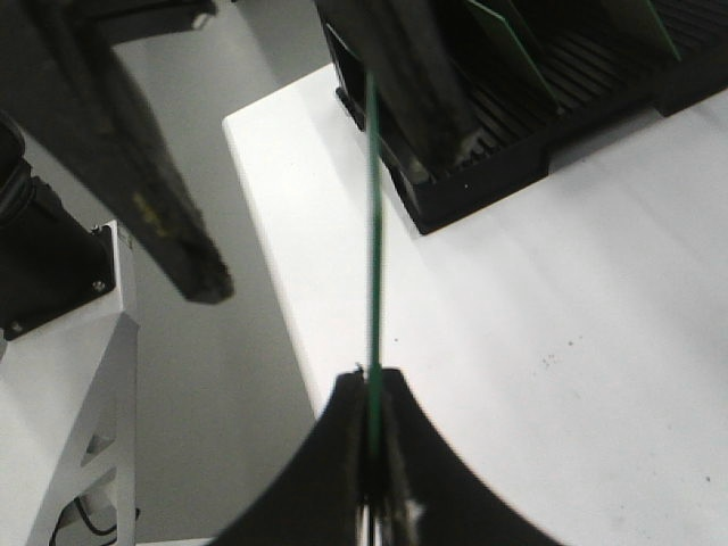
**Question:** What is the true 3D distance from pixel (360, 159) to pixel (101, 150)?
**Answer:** About 36.0 cm

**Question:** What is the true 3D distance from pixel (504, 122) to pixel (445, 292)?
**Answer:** About 12.2 cm

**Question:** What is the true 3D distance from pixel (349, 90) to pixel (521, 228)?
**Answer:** About 19.0 cm

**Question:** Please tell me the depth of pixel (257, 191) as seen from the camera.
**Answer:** About 46.2 cm

